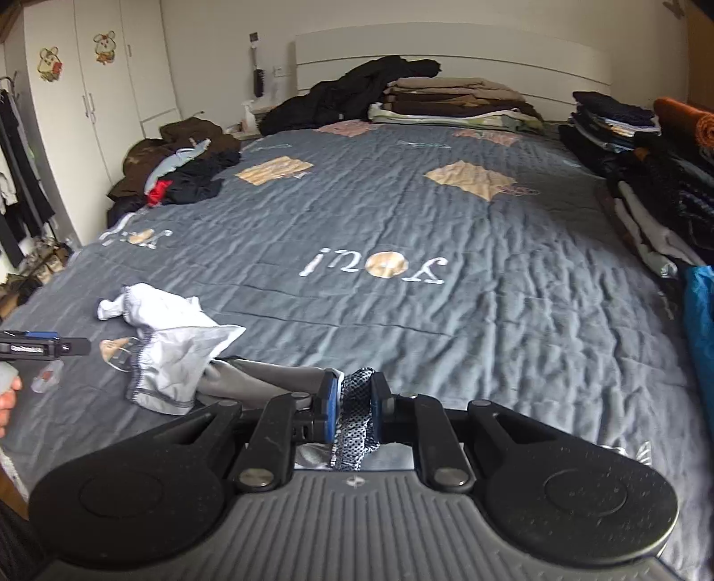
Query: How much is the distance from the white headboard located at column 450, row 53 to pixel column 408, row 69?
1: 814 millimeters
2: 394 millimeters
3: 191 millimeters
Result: 2
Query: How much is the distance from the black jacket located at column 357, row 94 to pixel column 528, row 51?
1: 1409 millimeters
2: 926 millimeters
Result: 2
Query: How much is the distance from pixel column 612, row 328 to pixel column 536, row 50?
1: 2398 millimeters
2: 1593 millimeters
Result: 2
